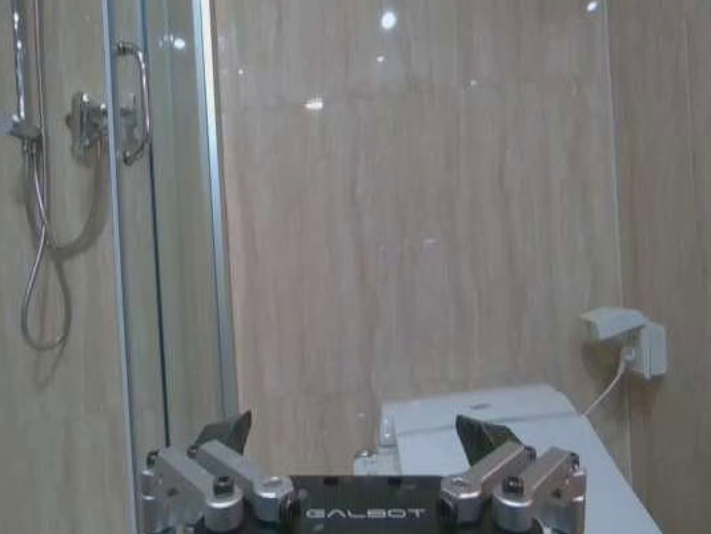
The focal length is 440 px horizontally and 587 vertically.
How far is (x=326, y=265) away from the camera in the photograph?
0.973m

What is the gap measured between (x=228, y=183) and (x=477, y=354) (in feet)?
2.101

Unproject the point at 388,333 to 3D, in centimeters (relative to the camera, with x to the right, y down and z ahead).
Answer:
(7.3, 11.4, 96.7)

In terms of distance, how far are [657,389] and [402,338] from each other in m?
0.583

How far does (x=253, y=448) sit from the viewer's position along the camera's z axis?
94.7cm

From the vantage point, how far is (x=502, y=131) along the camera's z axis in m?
1.000

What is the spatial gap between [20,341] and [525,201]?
118.4cm

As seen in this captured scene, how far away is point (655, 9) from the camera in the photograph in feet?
3.204

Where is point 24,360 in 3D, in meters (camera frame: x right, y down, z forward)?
(-0.766, 0.161, 0.942)

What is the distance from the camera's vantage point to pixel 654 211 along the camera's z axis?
99.3cm

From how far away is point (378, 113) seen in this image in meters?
1.000

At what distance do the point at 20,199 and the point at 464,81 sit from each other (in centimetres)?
104.0

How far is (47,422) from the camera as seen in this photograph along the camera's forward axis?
94.4 centimetres

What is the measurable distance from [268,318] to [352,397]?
23.1 centimetres

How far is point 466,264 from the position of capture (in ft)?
3.207

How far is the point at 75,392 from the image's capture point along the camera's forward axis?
0.942 meters

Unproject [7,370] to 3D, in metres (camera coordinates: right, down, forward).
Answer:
(-0.806, 0.180, 0.939)

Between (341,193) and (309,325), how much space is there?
9.35 inches
